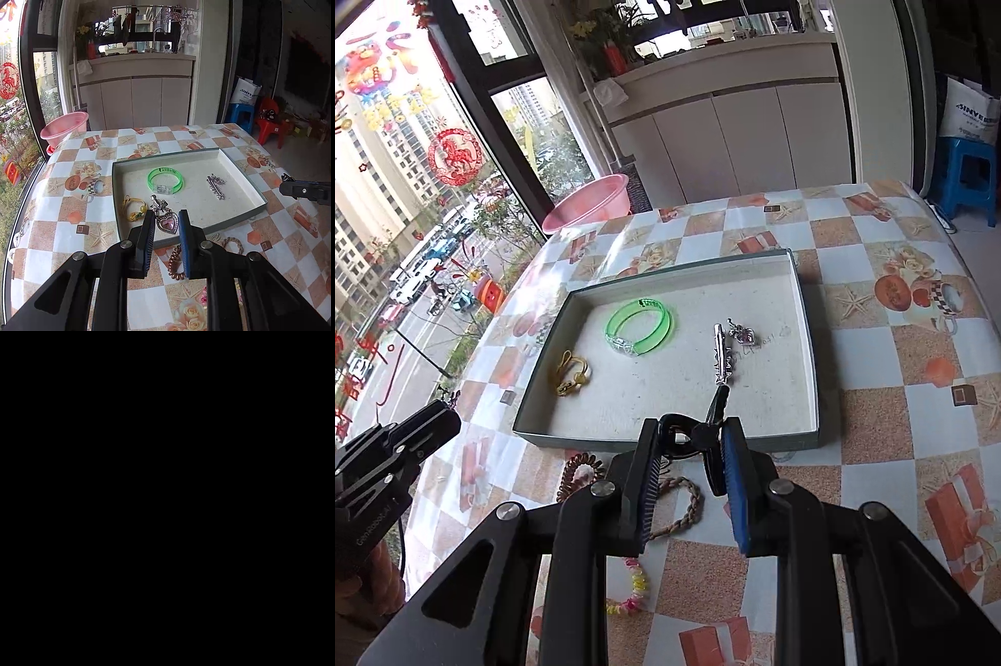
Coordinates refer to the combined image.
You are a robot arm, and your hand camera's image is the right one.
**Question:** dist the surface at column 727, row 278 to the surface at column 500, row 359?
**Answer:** 0.350 m

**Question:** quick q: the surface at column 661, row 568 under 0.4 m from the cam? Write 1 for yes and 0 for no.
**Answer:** 1

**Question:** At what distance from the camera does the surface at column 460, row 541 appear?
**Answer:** The surface at column 460, row 541 sits about 0.256 m away.

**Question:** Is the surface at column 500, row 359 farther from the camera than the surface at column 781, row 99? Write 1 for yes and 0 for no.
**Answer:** 0

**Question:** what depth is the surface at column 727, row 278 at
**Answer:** About 0.364 m.

